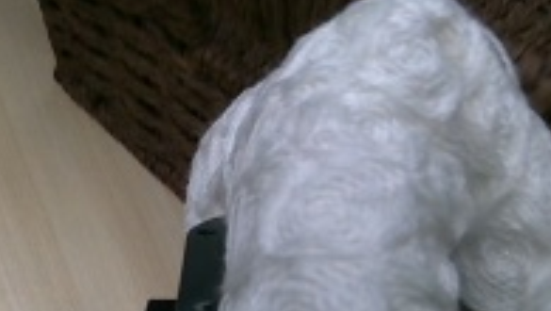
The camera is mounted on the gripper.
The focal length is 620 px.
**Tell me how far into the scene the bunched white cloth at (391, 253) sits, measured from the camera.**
2.6 in

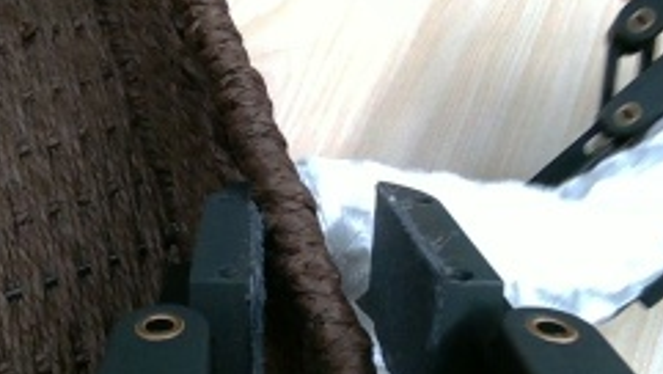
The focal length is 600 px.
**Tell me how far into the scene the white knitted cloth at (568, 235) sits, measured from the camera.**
5.0 in

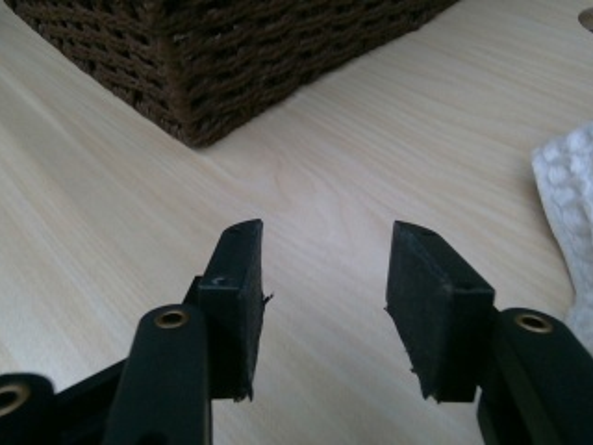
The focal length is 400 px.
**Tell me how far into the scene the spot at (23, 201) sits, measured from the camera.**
7.9 in

